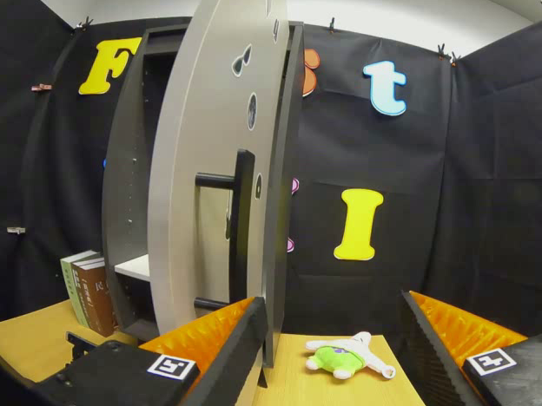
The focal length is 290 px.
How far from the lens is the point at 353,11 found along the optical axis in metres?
1.12

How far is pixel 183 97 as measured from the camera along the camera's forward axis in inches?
5.86

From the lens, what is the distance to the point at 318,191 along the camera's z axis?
1.04 metres

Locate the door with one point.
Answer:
(214, 139)

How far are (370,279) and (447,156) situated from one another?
2.256ft

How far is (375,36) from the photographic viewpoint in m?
0.98

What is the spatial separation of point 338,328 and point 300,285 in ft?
1.01

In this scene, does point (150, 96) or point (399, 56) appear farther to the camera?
point (399, 56)

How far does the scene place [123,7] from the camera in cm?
108.7

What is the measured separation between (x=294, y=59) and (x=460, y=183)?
0.86m

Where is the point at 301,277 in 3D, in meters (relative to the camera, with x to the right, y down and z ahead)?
(0.113, 0.341, 1.083)

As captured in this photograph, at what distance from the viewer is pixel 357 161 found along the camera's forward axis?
1024 millimetres

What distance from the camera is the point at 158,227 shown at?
15.2 cm

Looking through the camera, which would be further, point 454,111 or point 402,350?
point 402,350

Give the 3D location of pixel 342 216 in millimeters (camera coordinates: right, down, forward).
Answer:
(275, 62, 1050)

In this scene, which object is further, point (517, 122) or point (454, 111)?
point (454, 111)

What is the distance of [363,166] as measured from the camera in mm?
1026

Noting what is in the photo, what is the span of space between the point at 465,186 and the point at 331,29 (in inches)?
38.16
